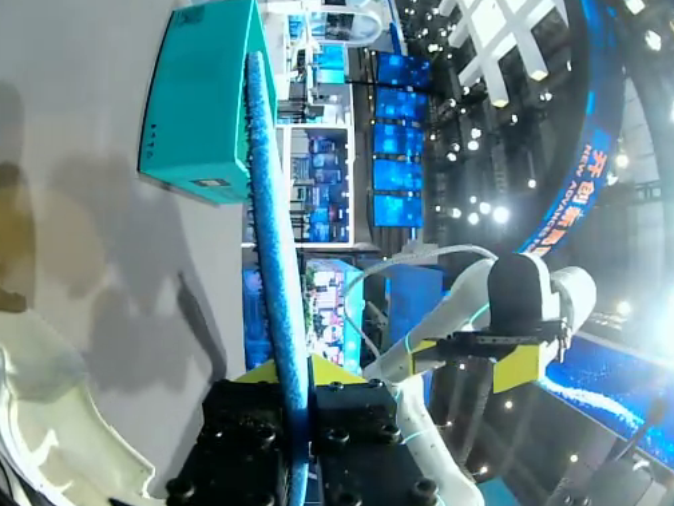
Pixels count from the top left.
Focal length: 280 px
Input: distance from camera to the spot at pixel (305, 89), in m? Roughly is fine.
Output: I'd estimate 5.44 m.
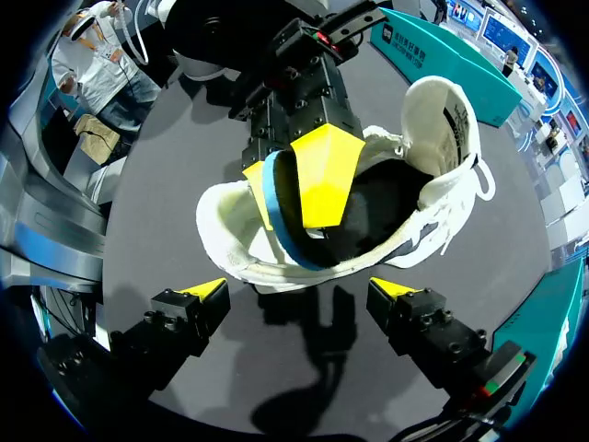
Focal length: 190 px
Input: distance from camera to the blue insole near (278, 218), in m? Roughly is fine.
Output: I'd estimate 0.08 m.
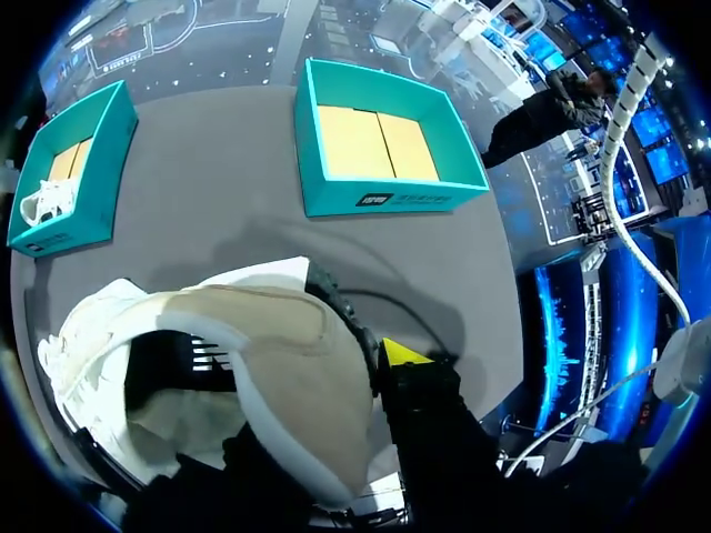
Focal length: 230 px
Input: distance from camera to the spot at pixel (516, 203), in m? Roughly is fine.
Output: I'd estimate 2.23 m.
